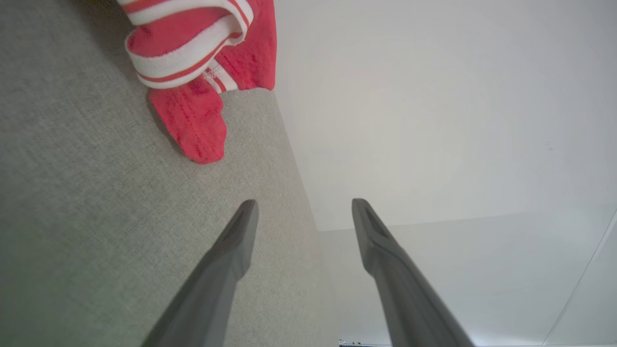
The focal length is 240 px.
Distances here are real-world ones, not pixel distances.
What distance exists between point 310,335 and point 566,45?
706mm

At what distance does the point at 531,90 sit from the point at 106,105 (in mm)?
715

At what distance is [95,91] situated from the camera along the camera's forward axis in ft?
0.375

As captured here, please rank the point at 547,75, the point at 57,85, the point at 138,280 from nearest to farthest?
1. the point at 57,85
2. the point at 138,280
3. the point at 547,75

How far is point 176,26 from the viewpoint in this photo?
0.323ft

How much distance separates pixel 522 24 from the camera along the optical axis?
1.429 feet

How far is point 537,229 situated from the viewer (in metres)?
0.667

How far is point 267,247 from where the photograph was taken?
24.5 centimetres

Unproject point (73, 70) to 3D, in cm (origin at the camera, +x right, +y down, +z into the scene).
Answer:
(-11.1, -4.6, 10.6)

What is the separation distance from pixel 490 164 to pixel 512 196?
13.0 cm

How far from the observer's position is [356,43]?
51.3 cm

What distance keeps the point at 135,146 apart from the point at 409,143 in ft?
2.025

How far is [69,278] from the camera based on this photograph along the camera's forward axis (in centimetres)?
9.7

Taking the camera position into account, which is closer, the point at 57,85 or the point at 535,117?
the point at 57,85

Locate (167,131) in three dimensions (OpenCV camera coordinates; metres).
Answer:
(-0.092, -0.023, 0.153)

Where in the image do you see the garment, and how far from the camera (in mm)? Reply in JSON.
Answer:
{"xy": [197, 63], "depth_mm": 124}

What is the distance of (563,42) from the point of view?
16.93 inches

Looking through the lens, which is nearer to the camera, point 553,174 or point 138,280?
point 138,280
